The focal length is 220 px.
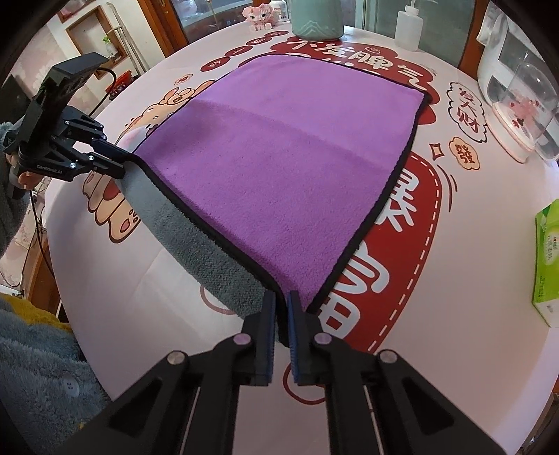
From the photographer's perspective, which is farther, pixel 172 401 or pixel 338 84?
pixel 338 84

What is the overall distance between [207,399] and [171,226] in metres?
0.148

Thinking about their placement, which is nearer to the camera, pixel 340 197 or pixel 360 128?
pixel 340 197

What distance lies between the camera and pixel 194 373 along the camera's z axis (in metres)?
0.060

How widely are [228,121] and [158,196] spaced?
115 millimetres

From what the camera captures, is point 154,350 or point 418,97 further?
point 418,97

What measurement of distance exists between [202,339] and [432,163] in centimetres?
26.6

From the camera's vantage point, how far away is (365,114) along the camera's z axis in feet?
0.629

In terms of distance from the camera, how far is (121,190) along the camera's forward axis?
20.4cm

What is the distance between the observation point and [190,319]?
150 millimetres

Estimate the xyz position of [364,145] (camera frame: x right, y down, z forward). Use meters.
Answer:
(0.080, -0.090, 0.178)

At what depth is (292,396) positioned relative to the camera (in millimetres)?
123

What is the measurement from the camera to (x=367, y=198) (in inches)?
6.33

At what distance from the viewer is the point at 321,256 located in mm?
151

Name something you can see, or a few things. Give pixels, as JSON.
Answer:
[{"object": "white squeeze bottle", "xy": [408, 25]}, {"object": "teal jar", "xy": [316, 17]}, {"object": "clear-domed appliance", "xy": [516, 94]}, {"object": "pink toy", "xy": [260, 15]}]

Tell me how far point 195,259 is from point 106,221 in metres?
0.162

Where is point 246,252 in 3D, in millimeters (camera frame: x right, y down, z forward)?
(-25, 9, 158)

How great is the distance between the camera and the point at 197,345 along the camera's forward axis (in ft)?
0.467
